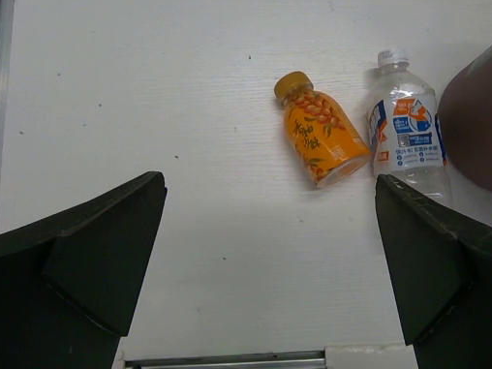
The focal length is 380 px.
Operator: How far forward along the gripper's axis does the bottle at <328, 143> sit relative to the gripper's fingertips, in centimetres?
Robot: 14
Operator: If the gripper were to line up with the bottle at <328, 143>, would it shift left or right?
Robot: right
